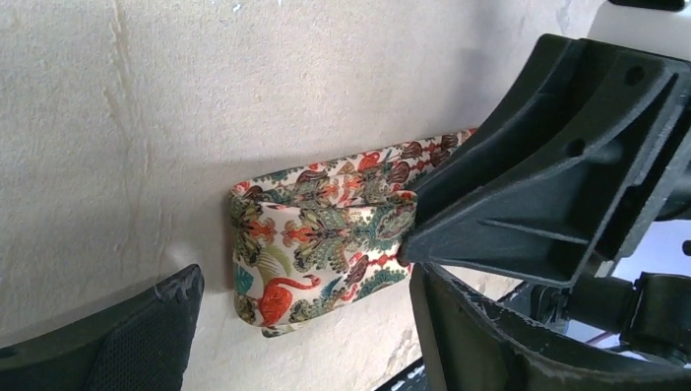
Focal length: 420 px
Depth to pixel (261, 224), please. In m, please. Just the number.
0.143
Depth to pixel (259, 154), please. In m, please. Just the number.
0.169
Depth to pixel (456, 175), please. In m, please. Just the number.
0.202
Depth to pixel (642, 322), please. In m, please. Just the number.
0.424
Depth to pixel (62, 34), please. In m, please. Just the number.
0.115
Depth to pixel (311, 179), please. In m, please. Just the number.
0.186
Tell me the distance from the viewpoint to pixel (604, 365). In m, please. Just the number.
0.065
